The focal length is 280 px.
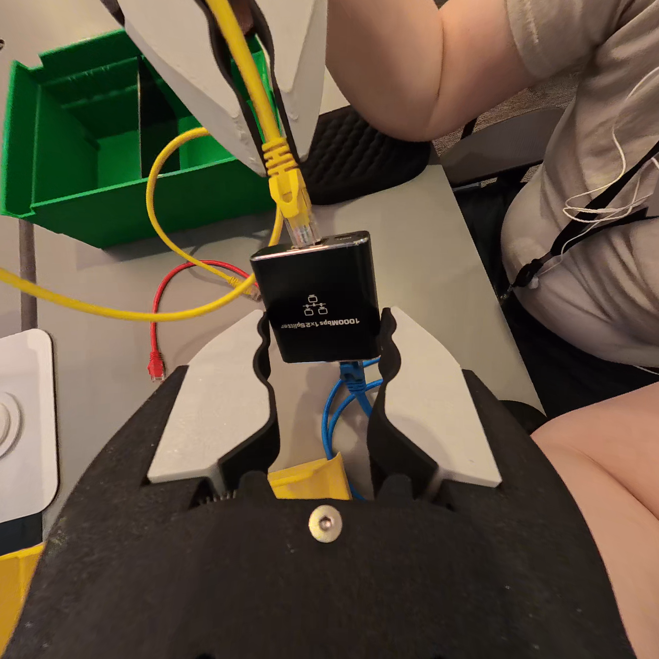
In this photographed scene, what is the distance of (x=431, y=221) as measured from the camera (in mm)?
345

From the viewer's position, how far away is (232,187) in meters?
0.31

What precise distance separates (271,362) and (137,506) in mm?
280

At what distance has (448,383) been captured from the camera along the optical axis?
0.09 meters

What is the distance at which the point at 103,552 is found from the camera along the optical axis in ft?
0.16

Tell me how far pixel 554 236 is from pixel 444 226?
5.55 inches

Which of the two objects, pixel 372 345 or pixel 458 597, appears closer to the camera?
pixel 458 597

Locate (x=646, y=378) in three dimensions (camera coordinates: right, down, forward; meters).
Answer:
(0.453, 0.070, 0.395)

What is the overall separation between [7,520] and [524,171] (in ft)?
2.93

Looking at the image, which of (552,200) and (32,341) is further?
(32,341)

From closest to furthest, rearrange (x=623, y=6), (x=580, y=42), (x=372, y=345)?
(x=372, y=345) < (x=623, y=6) < (x=580, y=42)

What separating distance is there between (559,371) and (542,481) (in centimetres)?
46.2

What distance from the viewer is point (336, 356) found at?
13.5 cm

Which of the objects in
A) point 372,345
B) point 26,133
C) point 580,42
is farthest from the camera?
point 26,133

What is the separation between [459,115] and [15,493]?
67.2cm

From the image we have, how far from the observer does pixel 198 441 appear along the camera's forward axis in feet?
0.22

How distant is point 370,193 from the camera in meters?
0.36

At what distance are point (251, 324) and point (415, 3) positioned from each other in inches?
12.95

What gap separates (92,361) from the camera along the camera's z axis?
0.36 m

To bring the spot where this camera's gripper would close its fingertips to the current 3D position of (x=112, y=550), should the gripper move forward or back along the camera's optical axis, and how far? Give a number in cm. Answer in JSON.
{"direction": "back", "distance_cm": 9.5}

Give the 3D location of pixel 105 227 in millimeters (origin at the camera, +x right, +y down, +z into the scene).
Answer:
(-274, -125, 338)

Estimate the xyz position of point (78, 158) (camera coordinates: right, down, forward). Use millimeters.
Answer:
(-348, -237, 384)

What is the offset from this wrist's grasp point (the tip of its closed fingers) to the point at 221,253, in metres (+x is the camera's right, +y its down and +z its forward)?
(-0.143, -0.092, 0.223)

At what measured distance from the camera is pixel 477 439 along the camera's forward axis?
0.225 feet

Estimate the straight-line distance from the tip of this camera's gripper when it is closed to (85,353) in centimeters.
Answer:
38.4

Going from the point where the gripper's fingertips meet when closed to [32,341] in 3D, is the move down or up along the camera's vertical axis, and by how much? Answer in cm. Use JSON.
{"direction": "down", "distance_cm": 2.5}
